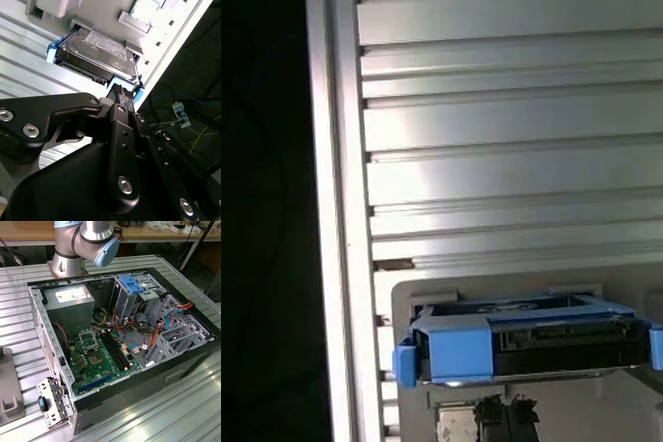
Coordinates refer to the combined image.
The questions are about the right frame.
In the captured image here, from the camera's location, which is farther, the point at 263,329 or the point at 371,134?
the point at 263,329

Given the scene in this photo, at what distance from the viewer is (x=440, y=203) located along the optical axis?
0.379 meters

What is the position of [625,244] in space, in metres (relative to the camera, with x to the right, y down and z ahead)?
(0.135, 0.017, 0.372)

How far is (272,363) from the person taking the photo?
1.203m

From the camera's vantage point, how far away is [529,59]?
383mm

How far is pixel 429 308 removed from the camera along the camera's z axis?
1.016ft

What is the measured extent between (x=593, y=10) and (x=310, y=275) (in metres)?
0.975

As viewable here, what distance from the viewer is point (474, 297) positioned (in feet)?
1.197

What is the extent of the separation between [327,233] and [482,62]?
0.171 meters

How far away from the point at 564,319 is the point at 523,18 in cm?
25.0

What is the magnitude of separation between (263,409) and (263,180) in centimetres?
53.4

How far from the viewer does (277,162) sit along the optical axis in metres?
1.234

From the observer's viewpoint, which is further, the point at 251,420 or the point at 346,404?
the point at 251,420

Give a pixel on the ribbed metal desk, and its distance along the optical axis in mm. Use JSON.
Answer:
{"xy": [568, 109], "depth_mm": 379}

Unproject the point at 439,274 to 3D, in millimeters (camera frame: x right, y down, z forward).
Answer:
(-2, 39, 375)

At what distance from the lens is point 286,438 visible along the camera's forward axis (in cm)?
119.5

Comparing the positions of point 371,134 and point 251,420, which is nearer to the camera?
point 371,134

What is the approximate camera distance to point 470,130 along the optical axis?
38.1 centimetres
